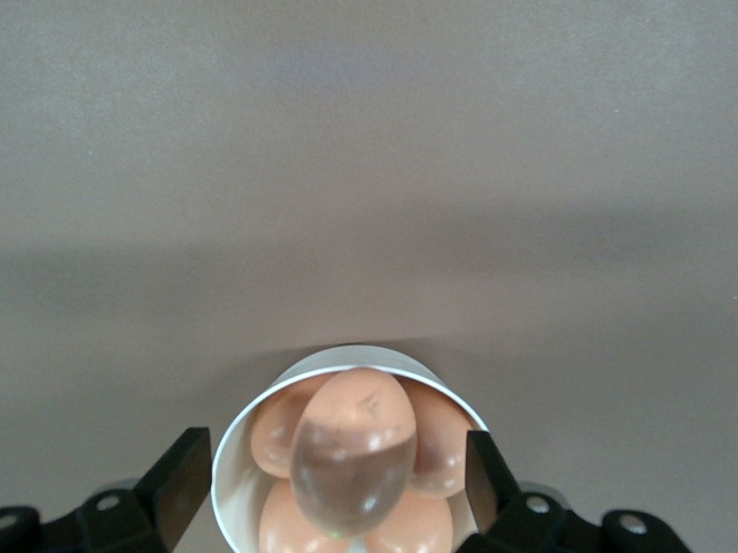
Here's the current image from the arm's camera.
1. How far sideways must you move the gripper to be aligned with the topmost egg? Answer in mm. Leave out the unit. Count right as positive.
5
